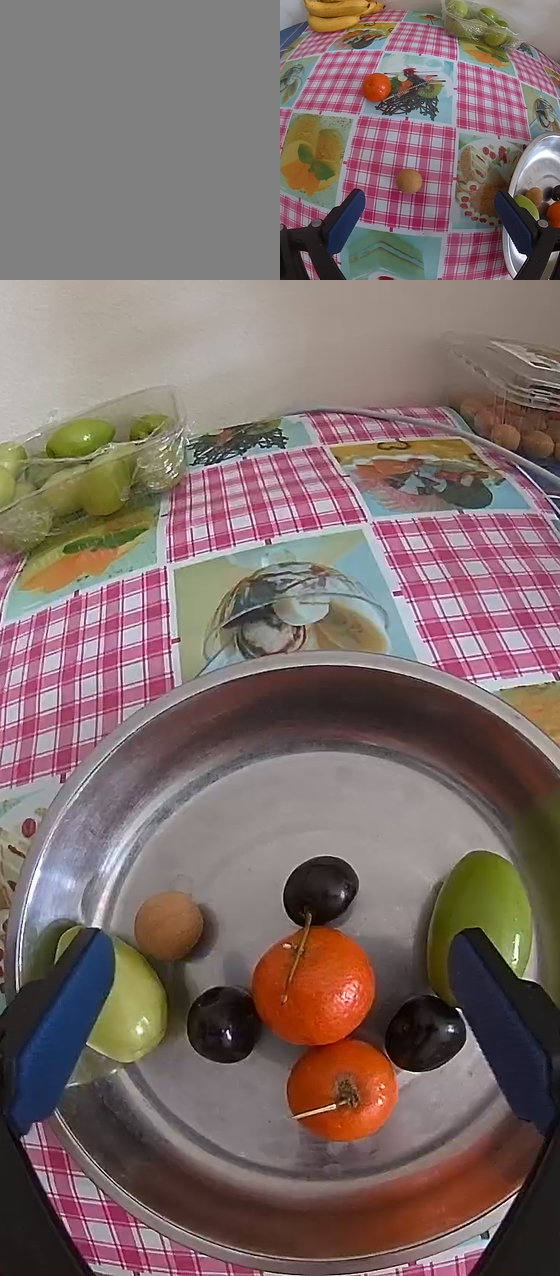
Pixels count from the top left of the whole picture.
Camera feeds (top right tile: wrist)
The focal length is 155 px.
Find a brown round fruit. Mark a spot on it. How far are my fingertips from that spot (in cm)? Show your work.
Where the fingertips would meet: pixel (428, 184), depth ≈ 13.1 cm
Brown round fruit: pixel (408, 180), depth ≈ 14.4 cm
Forward = object depth - fingertip depth = 14.4 - 13.1 = 1.3 cm
Right of the fingertips ≈ -1.8 cm
Down from the fingertips ≈ 0.0 cm
Total distance = √(forward² + right² + down²) = √(1.3² + (-1.8)² + 0.0²) = 2.2 cm
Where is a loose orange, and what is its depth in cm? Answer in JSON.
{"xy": [376, 86], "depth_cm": 16.7}
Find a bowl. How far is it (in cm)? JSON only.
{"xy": [552, 148], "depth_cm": 19.0}
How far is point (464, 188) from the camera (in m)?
0.171
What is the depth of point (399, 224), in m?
0.149
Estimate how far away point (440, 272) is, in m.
0.133
